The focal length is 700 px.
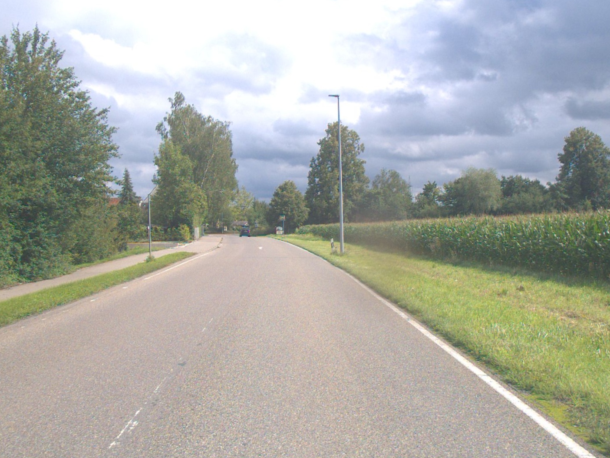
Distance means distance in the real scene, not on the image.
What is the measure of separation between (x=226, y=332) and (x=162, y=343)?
1.17 metres

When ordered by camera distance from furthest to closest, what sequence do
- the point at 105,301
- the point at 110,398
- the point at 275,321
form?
the point at 105,301 > the point at 275,321 > the point at 110,398

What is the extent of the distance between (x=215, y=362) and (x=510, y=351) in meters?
3.38

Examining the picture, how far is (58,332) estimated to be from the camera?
10393mm

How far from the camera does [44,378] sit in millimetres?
7131

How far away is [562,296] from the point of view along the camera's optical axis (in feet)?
48.3

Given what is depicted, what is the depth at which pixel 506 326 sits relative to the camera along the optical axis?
9.80 m

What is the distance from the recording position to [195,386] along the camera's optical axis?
6645 mm

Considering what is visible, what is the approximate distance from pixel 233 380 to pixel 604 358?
4190 mm

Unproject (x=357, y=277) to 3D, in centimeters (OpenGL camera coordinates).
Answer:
(164, -141, -2165)

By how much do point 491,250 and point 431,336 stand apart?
19.9 meters

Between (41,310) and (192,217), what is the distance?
55503mm

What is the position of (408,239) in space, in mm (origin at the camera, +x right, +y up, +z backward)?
(6676, -647, -45151)

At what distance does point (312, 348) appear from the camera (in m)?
8.73

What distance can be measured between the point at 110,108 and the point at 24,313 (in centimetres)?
1861

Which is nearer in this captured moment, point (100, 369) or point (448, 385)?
point (448, 385)

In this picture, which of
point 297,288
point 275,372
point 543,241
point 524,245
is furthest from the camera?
point 524,245

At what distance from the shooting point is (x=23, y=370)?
24.4ft

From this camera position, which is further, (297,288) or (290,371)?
(297,288)

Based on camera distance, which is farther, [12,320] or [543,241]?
[543,241]

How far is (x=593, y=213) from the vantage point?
2017 cm

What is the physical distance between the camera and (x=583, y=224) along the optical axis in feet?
66.6

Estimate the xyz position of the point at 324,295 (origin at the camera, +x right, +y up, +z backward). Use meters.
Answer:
(0.42, -1.41, -15.58)
